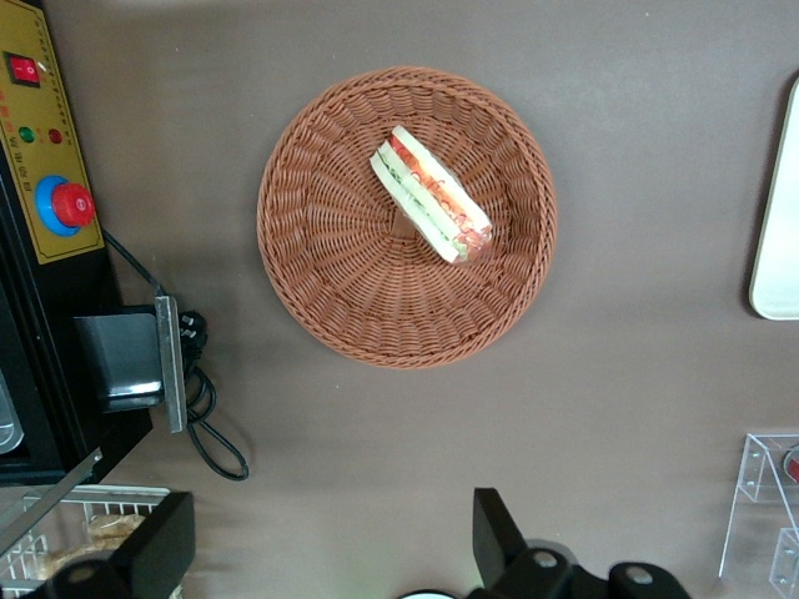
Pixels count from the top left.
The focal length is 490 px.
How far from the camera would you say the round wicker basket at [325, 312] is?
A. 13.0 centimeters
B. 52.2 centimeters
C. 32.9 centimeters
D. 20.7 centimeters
B.
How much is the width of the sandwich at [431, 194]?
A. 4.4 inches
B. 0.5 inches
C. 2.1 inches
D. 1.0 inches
C.
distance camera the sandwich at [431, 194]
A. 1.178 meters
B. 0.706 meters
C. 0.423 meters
C.
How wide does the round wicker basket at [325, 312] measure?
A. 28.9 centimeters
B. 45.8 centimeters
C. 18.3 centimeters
A.
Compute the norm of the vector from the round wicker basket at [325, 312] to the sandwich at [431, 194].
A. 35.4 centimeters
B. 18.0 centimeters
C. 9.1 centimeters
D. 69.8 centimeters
B.
